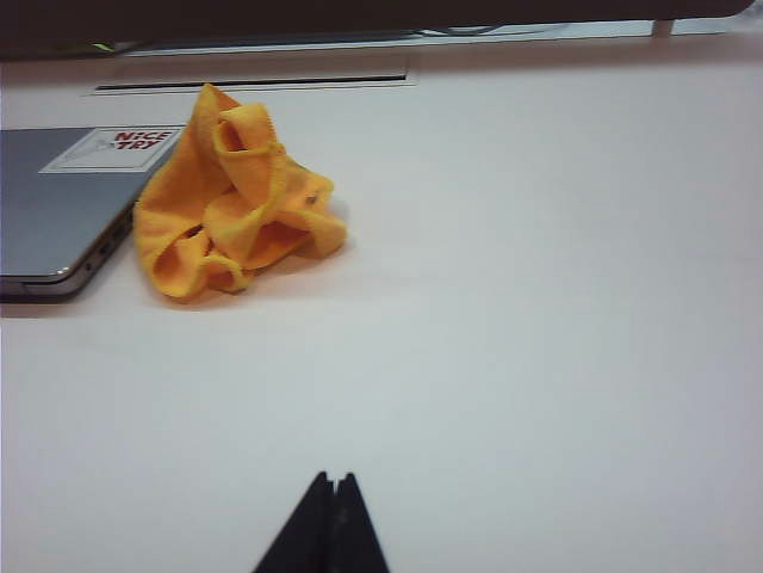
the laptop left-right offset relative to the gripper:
left 236 millimetres
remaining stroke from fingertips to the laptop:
325 millimetres
